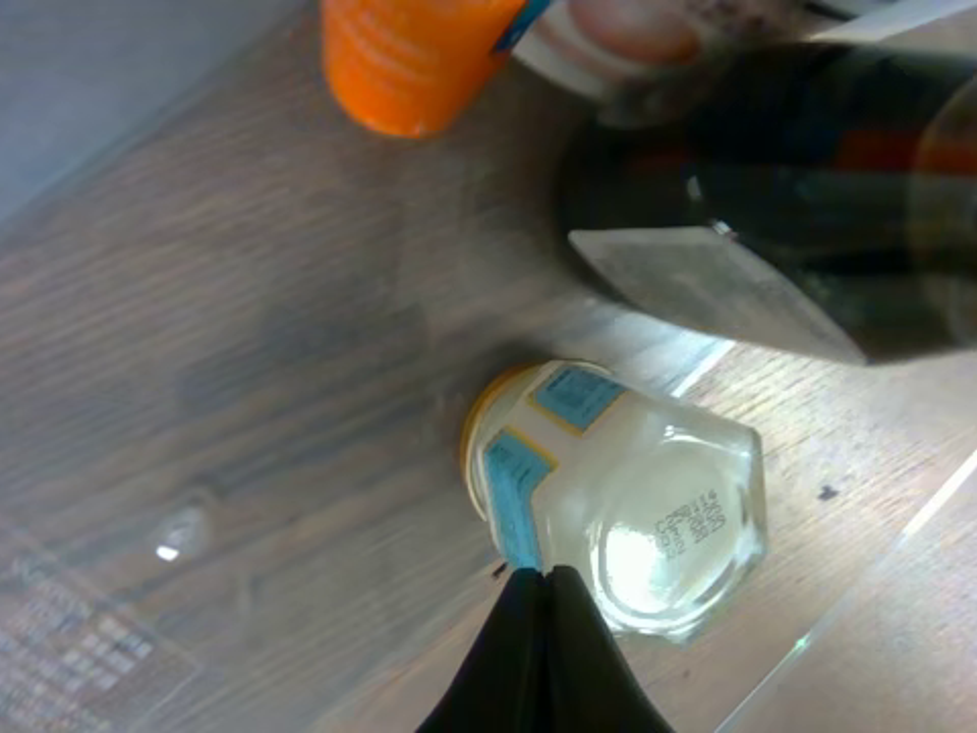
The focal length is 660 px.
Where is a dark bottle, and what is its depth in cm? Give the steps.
Pixel: (796, 220)
Opposite edges: (791, 350), (819, 43)
Size in pixels = √((819 - 791)² + (350 - 43)²) = 308 px
Real size ≈ 4.0 cm
Depth = focal length × real size / size in pixels = 660 × 4.0 / 308 = 8.6 cm
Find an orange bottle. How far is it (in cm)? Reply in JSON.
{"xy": [416, 51], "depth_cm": 9.7}
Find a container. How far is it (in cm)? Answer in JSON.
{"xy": [611, 475], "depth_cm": 10.6}
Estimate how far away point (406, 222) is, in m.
0.13
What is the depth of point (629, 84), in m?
0.12
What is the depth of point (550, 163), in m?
0.14
